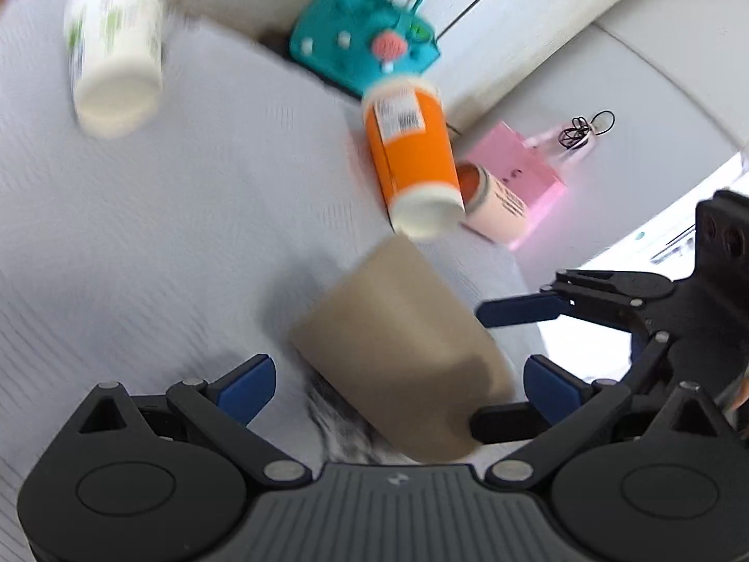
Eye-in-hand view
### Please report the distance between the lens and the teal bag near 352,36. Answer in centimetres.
Around 69.0 cm

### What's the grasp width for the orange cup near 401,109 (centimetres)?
Around 6.4 cm

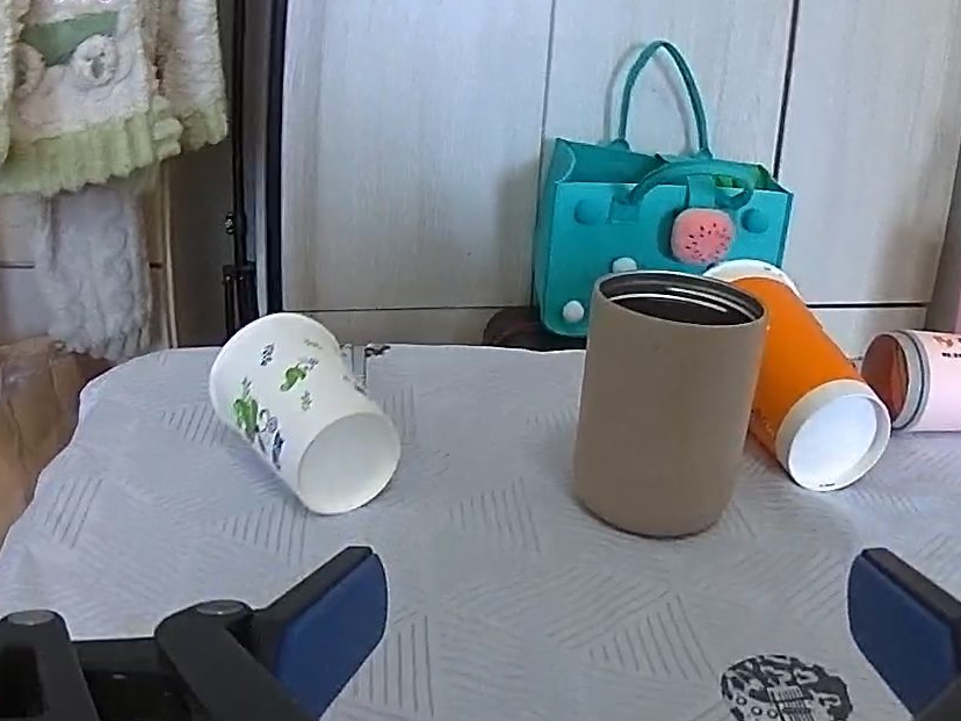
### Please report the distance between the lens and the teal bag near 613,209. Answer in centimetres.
Around 95.5 cm

